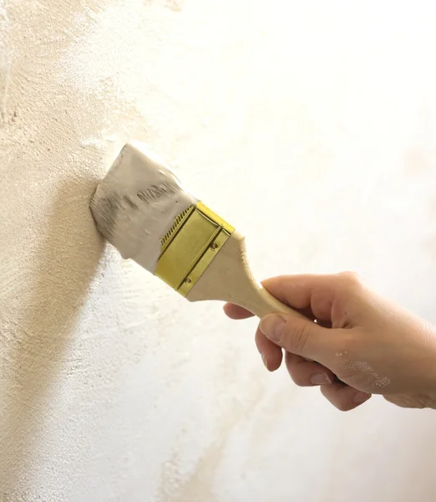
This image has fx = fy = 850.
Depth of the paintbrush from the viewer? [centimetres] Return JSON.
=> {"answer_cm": 61.0}
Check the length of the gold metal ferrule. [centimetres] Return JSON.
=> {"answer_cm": 6.1}
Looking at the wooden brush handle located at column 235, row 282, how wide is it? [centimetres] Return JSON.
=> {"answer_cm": 4.8}
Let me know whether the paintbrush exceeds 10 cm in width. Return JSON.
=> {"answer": false}
